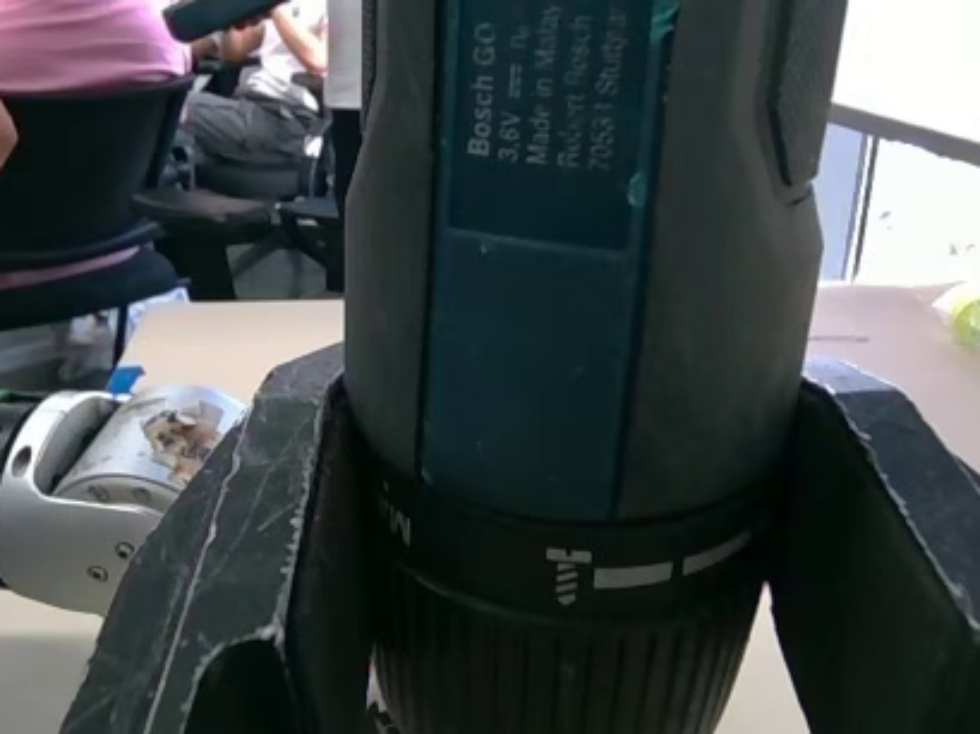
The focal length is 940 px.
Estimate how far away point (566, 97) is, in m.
0.06
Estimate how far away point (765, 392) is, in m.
0.07
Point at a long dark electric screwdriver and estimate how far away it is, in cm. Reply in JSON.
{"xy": [583, 238], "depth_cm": 6.3}
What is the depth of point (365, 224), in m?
0.07
